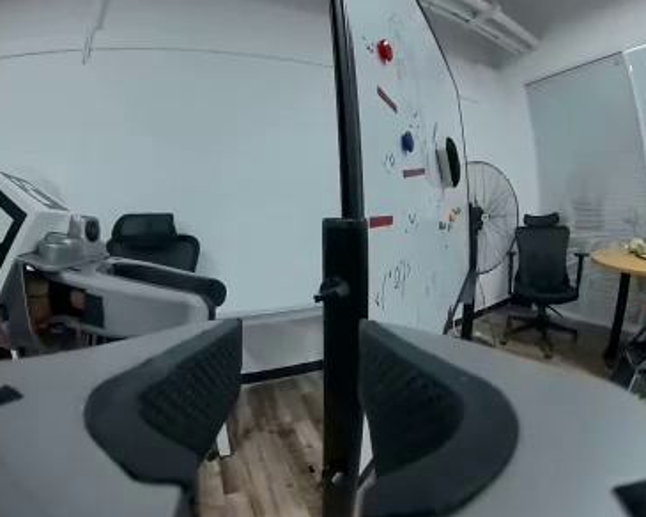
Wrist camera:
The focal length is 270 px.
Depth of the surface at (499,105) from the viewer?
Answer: 2.44 m
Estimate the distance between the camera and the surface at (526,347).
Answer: 2.00 m
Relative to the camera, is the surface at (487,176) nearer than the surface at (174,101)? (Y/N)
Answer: N
